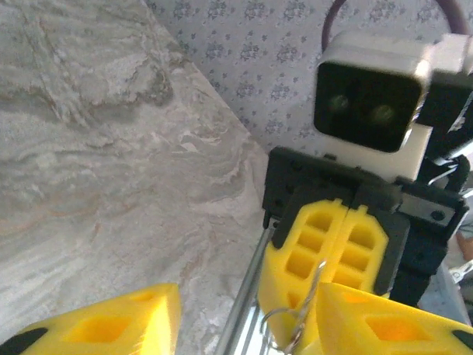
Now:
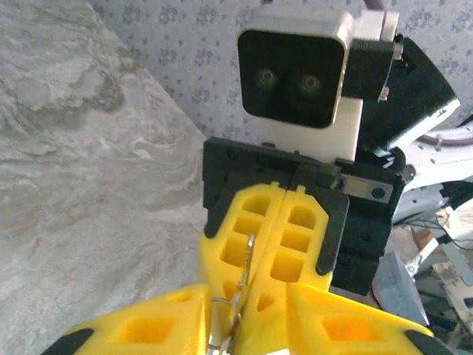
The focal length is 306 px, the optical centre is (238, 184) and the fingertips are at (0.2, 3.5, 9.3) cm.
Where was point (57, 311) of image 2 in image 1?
[113, 292]
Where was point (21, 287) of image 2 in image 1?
[83, 267]
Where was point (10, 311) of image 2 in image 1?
[75, 288]
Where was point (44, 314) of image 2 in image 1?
[102, 293]
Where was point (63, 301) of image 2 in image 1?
[118, 282]
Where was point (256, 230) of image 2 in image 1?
[319, 245]
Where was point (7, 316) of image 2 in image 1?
[72, 292]
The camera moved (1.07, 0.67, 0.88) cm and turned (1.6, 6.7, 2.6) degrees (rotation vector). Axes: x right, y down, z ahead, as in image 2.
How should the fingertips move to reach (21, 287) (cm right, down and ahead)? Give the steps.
Same point in image 1: (83, 267)
Lens distortion: small, but there's too little parallax to triangulate reliably
Depth ~ 26.8 cm
Right of the camera ~ -19.3 cm
Down from the camera ~ 9.1 cm
From the fingertips = (right, down, depth) - fingertips = (-19.3, 9.1, 26.8) - (0.2, 3.5, 9.3) = (-19.5, 5.6, 17.5) cm
Between the fingers? no
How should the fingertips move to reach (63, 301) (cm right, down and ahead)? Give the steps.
Same point in image 1: (118, 282)
Lens distortion: small, but there's too little parallax to triangulate reliably
Depth ~ 28.8 cm
Right of the camera ~ -16.7 cm
Down from the camera ~ 11.1 cm
From the fingertips = (right, down, depth) - fingertips = (-16.7, 11.1, 28.8) - (0.2, 3.5, 9.3) = (-16.9, 7.6, 19.5) cm
Between the fingers? no
